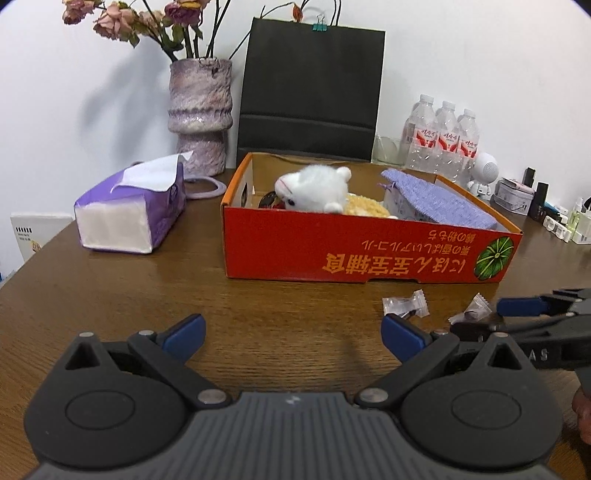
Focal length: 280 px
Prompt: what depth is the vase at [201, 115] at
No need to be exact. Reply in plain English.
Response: The vase at [201, 115] sits 18 inches from the camera.

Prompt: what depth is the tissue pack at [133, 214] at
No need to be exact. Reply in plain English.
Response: The tissue pack at [133, 214] sits 10 inches from the camera.

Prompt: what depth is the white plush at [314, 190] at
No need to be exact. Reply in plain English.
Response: The white plush at [314, 190] sits 9 inches from the camera.

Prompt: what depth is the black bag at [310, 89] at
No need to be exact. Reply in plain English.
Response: The black bag at [310, 89] sits 18 inches from the camera.

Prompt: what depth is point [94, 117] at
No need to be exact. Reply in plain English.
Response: Point [94, 117] sits 21 inches from the camera.

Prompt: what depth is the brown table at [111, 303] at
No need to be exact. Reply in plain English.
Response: The brown table at [111, 303] sits 8 inches from the camera.

